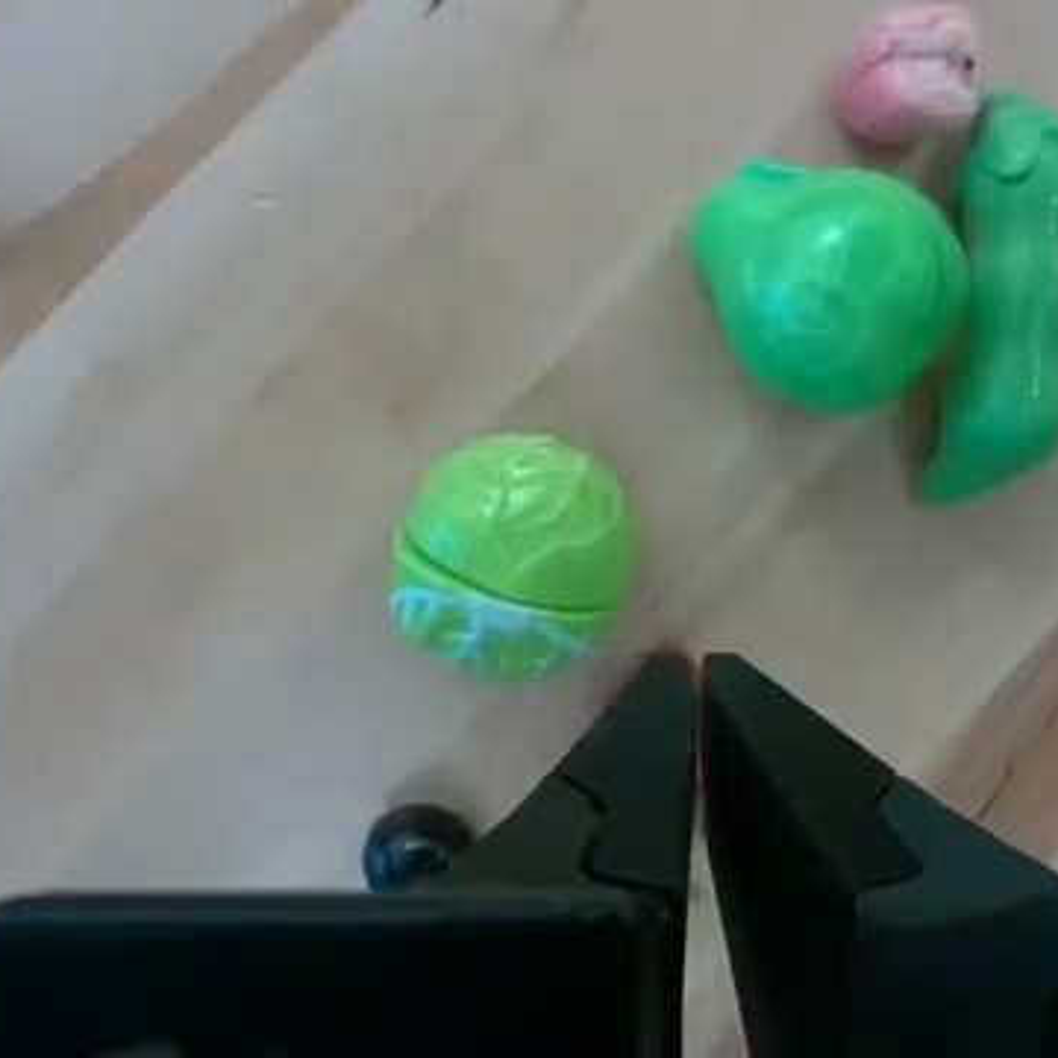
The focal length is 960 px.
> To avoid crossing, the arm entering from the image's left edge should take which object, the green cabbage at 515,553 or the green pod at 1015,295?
The green cabbage
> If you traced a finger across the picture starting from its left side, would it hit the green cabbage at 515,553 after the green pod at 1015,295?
No
